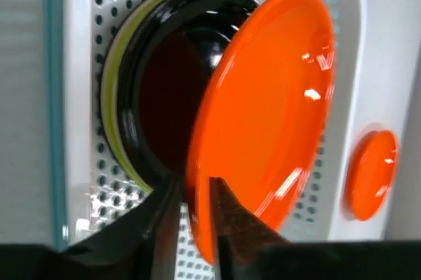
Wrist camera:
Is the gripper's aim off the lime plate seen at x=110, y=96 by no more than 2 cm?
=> no
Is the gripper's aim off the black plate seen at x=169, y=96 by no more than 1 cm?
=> no
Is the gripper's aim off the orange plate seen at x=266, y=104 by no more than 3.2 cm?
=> no
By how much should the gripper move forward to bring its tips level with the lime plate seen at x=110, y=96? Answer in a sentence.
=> In the pointing direction, the distance still to close between the jaws and the lime plate seen at x=110, y=96 is 6.8 cm.
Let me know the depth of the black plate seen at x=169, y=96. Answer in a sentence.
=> Looking through the camera, the black plate seen at x=169, y=96 is about 21.9 cm away.
